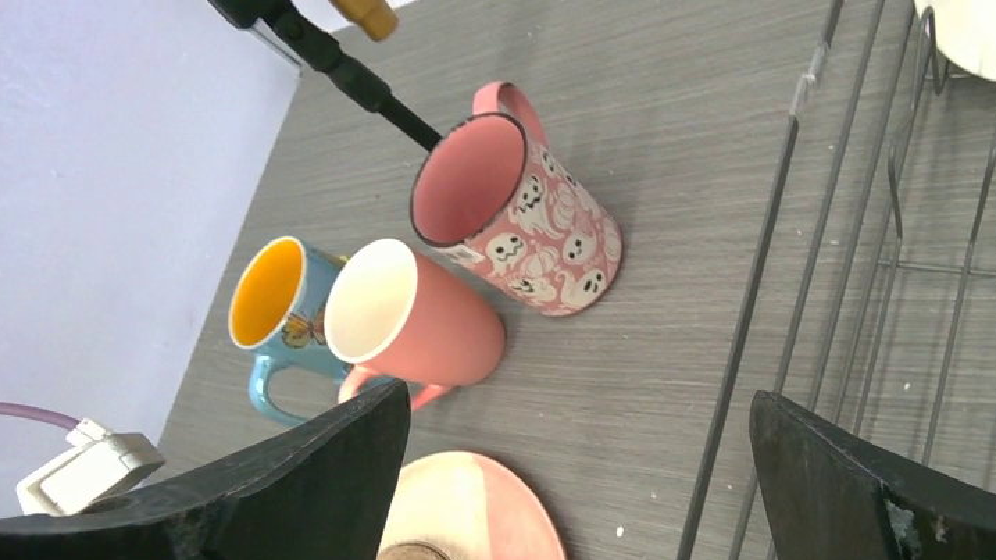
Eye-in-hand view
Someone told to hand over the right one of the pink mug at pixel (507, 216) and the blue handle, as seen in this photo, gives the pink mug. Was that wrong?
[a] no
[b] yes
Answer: [a]
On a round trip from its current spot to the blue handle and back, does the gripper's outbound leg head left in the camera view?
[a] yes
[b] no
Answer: [a]
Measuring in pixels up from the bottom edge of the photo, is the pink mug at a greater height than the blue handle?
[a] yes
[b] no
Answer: [a]
